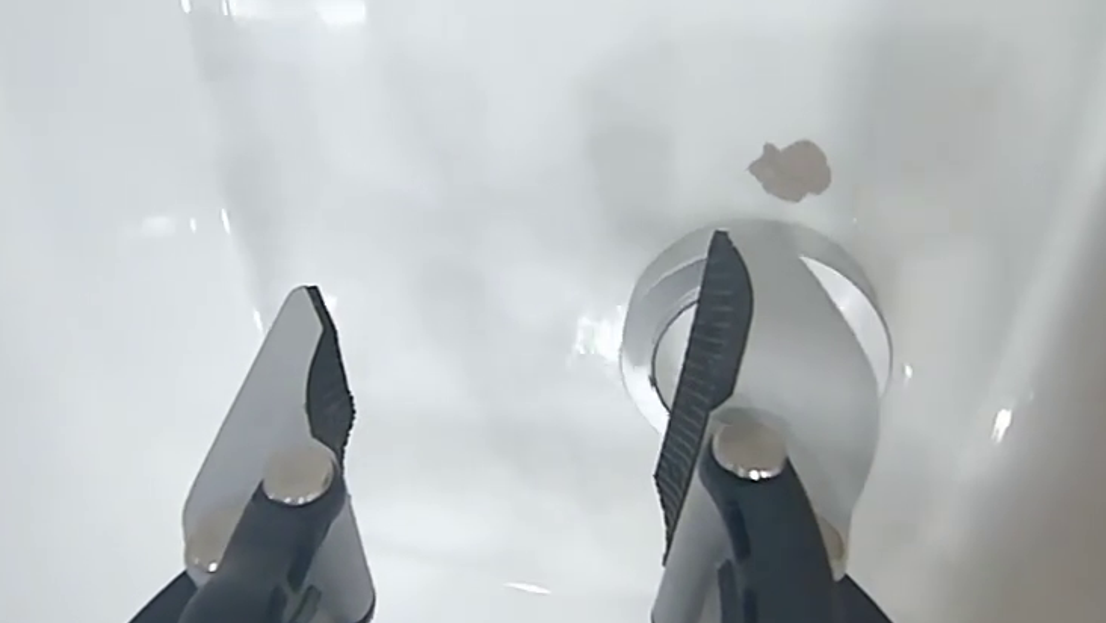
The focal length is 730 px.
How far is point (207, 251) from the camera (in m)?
0.178
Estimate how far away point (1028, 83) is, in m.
0.120
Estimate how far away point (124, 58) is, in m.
0.159
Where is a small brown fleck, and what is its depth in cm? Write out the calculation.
Pixel: (793, 171)
Opposite edges: (753, 174), (830, 168)
Size in pixels = sqrt((830 - 753)**2 + (174 - 168)**2) = 77 px
Physical size ~ 1.4 cm
Depth = focal length * physical size / size in pixels = 730 * 1.4 / 77 = 13.3 cm
